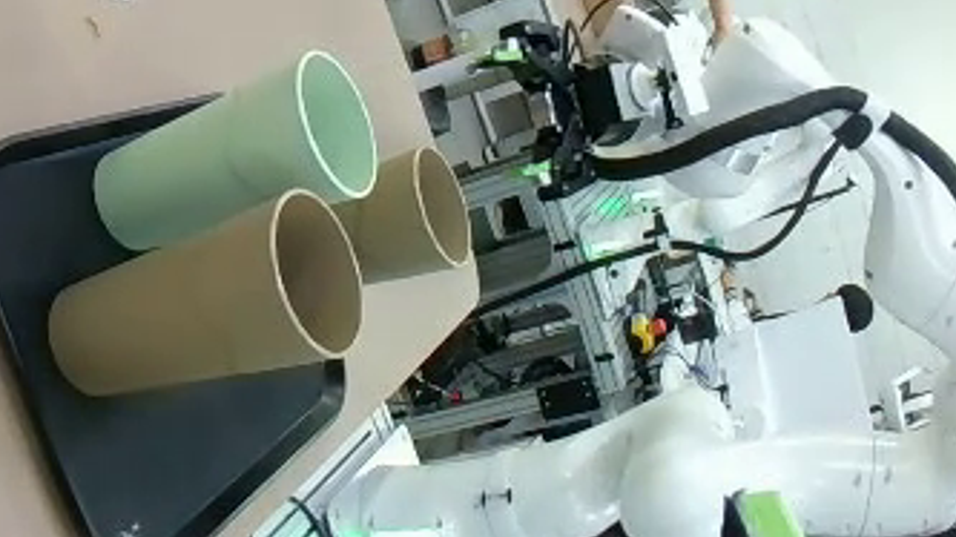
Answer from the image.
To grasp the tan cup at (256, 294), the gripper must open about 7.1 cm.
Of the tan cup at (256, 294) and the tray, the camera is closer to the tan cup.
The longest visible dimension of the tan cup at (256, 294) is 17.4 cm.
